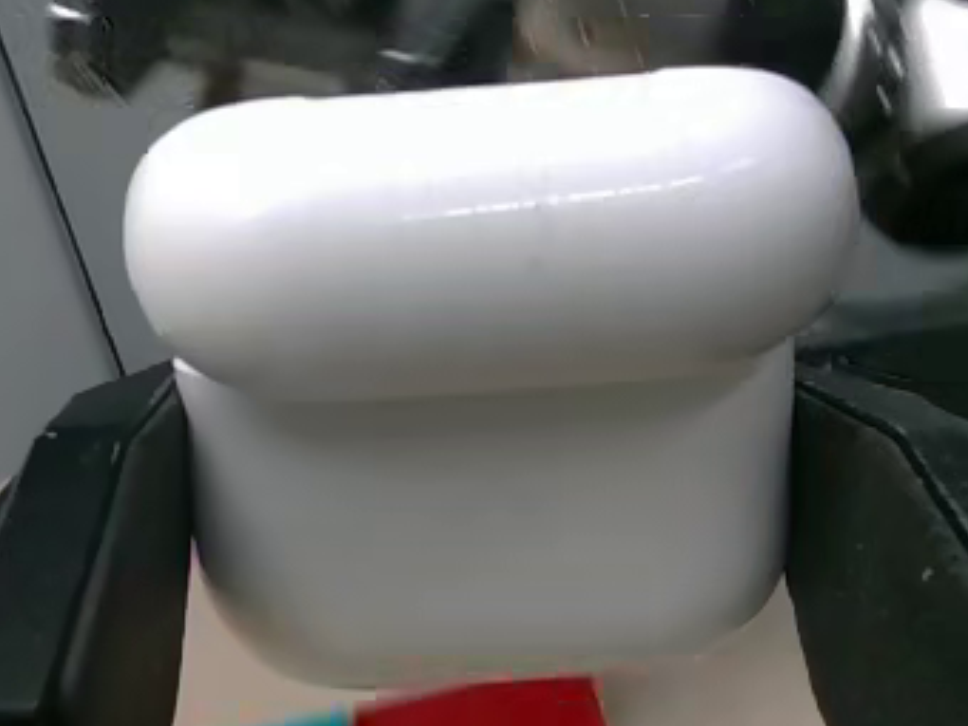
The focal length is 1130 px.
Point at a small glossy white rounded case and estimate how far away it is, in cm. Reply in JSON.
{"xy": [479, 328], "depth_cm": 7.7}
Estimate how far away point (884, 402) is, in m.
0.081
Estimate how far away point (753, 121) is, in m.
0.074
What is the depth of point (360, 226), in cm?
7.5
